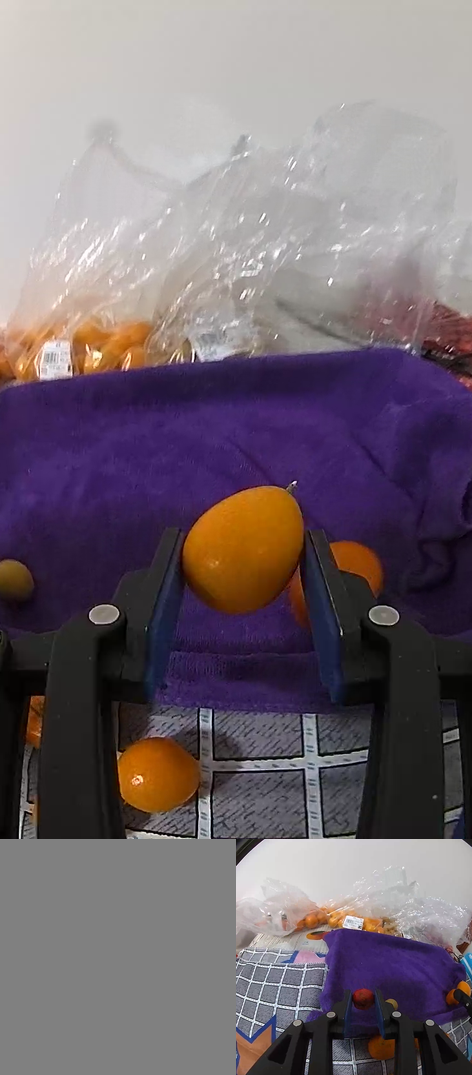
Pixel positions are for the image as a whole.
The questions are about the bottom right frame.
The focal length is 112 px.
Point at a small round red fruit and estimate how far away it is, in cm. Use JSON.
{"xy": [363, 998], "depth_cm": 11.0}
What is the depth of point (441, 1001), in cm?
19.3
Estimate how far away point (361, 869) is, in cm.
25.0
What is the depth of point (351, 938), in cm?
23.2
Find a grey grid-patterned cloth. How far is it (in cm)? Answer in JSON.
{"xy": [270, 984], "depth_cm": 14.8}
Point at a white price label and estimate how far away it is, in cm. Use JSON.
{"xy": [353, 922], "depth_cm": 28.1}
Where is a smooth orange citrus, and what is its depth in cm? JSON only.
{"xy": [379, 1048], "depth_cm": 10.4}
